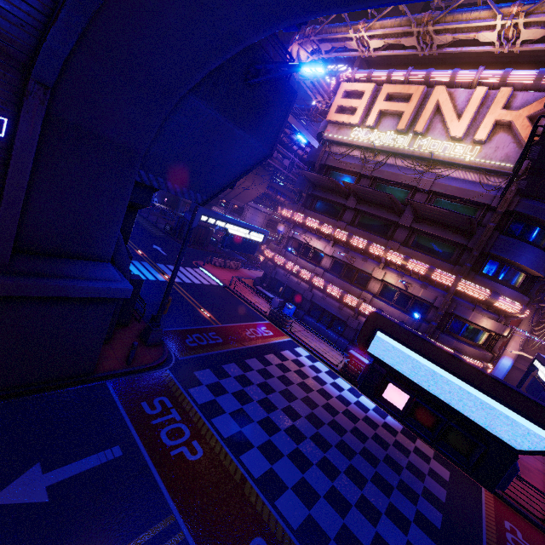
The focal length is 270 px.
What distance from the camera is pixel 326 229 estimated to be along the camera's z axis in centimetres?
2498

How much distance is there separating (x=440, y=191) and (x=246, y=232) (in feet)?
50.9

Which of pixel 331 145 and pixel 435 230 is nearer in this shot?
pixel 435 230

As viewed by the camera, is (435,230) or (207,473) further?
(435,230)

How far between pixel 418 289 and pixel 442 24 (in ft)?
58.2

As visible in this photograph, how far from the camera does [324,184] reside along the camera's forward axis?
81.8 feet

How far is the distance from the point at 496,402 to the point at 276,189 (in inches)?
1730

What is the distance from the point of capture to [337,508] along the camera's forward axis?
9.64 m

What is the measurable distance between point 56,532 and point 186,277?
2027 centimetres

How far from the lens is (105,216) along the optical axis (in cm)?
877

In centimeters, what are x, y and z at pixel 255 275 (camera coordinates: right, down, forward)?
(-224, 40, 3669)

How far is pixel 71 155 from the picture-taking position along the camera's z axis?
24.7ft

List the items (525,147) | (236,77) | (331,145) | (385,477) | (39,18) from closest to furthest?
(39,18)
(236,77)
(525,147)
(385,477)
(331,145)

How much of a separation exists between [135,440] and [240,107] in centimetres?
1216

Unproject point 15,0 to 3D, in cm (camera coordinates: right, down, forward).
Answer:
(-473, -501, 502)

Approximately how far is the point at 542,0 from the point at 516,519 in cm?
2668

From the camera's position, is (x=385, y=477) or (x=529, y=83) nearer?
(x=385, y=477)

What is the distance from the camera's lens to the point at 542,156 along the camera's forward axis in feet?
41.5

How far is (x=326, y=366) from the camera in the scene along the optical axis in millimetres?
19969

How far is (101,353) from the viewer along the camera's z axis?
1167 centimetres

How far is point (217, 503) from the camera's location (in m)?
8.17

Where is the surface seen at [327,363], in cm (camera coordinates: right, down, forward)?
(407, 671, 2017)

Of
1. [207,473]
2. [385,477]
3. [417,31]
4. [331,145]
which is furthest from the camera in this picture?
[331,145]
